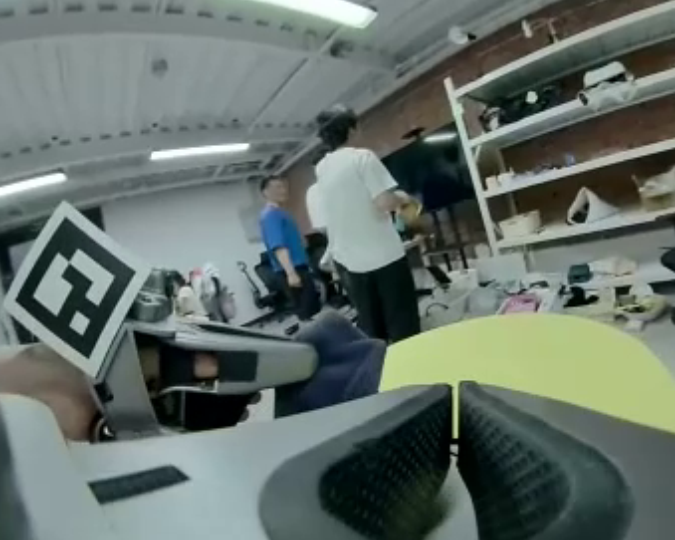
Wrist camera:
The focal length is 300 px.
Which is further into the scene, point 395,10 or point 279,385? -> Point 395,10 is further.
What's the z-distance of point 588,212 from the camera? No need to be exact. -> Depth: 1.7 metres.
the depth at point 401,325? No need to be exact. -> Roughly 1.6 metres.
